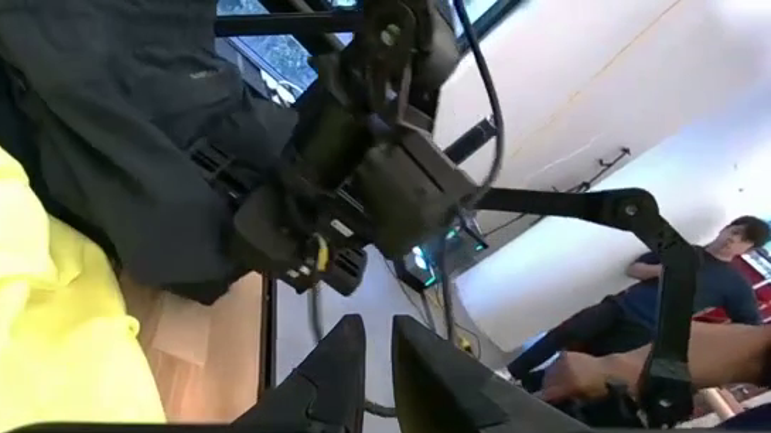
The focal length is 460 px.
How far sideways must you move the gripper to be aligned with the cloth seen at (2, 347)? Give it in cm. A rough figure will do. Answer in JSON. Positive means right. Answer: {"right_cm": -18}
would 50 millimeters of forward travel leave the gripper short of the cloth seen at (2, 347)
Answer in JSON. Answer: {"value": true}
